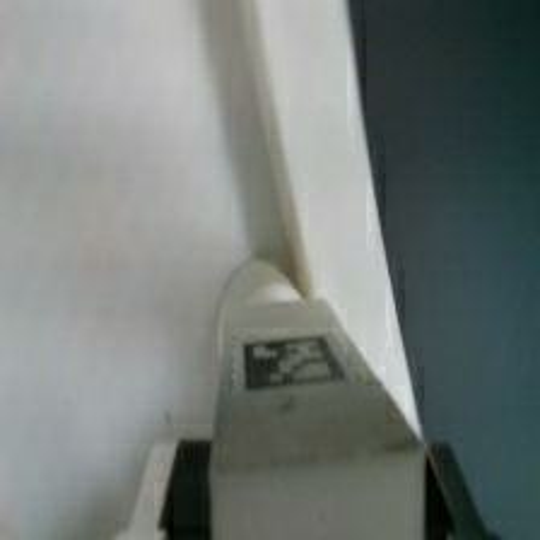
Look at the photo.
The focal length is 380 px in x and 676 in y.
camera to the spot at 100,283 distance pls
The depth is 14.2 cm.

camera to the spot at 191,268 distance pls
The depth is 14.9 cm.

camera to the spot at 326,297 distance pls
The depth is 13.3 cm.

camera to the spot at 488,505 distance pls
The depth is 19.8 cm.

